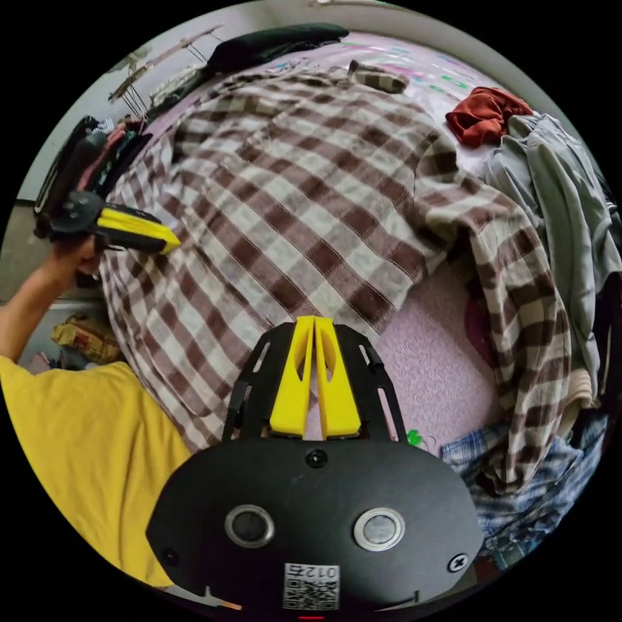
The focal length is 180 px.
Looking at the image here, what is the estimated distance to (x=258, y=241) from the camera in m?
0.202

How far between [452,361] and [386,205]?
208mm

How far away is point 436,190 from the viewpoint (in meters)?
0.153

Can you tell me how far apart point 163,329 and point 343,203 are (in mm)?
303

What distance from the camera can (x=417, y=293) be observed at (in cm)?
19.1

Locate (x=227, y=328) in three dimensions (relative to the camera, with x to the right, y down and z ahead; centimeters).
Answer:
(-10.3, 1.5, 20.7)

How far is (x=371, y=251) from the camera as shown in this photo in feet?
0.595

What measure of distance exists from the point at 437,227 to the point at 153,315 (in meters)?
0.401

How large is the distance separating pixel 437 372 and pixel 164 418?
41.6 centimetres

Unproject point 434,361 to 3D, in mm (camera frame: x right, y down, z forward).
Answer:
(151, 55, 187)

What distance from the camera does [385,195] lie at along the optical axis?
175mm

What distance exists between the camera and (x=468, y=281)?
17.7 cm

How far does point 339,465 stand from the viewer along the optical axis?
0.135 feet

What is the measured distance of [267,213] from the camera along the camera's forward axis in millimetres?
201

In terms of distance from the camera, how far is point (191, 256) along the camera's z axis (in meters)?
0.216

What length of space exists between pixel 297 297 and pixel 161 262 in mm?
237

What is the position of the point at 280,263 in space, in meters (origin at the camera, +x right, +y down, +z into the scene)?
(-0.035, -0.060, 0.199)

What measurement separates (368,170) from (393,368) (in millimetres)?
246
